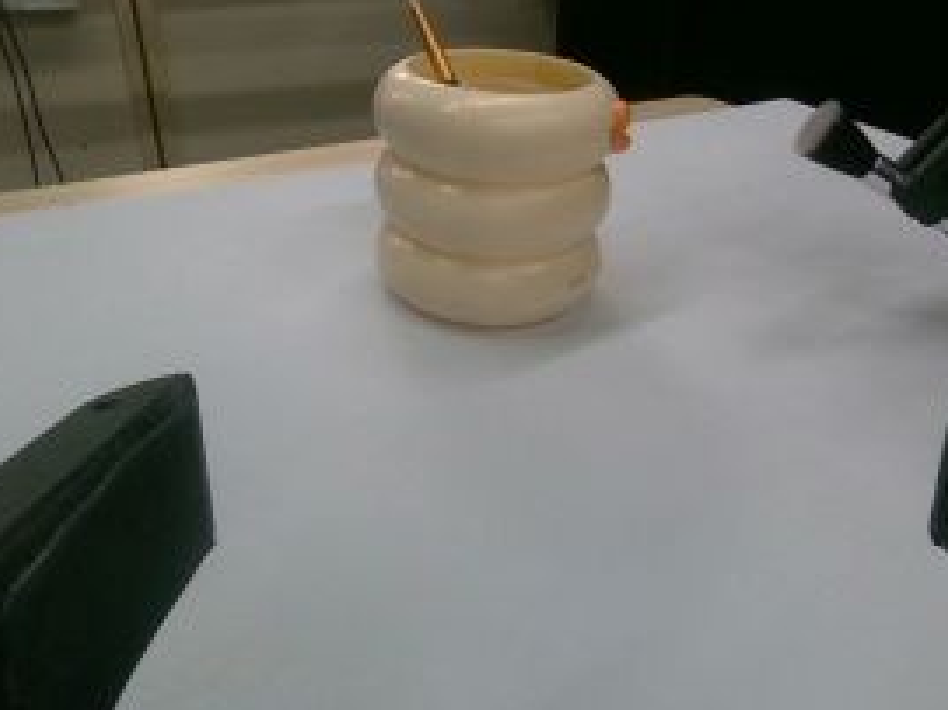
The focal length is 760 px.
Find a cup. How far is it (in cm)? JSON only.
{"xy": [501, 141], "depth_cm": 27.9}
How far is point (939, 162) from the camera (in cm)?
30.1
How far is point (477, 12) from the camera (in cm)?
175.3
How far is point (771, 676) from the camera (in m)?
0.20
